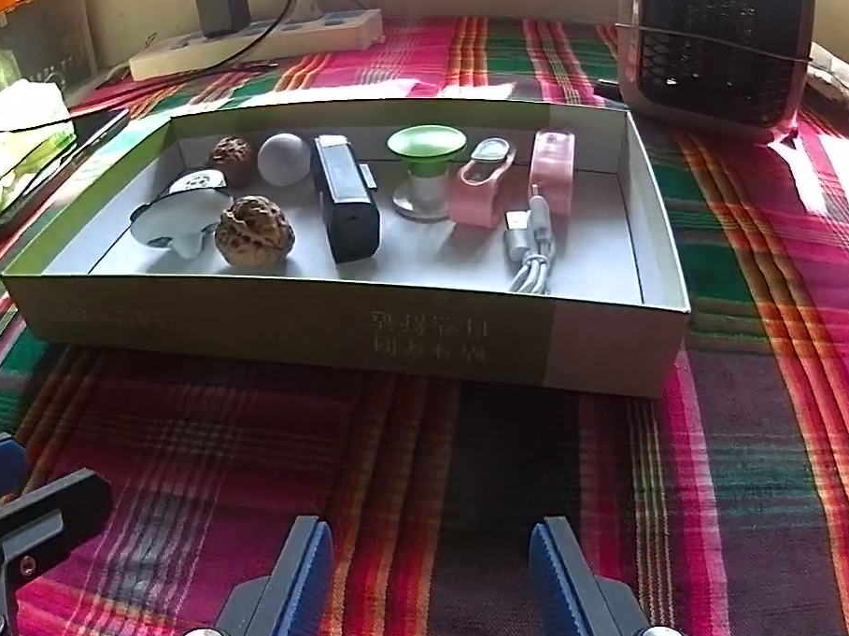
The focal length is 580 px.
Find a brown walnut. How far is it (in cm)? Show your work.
Position in the image: (253, 233)
Edges: (227, 263), (281, 209)
Size in the image = √((281 - 227)² + (263 - 209)²) = 76 px
Physical size ≈ 2.9 cm
Depth = focal length × physical size / size in the image = 580 × 2.9 / 76 = 22.1 cm
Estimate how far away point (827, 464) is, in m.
0.147
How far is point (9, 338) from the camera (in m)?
0.212
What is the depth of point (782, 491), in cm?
14.3
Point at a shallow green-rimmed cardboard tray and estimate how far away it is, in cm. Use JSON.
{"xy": [337, 322], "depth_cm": 16.5}
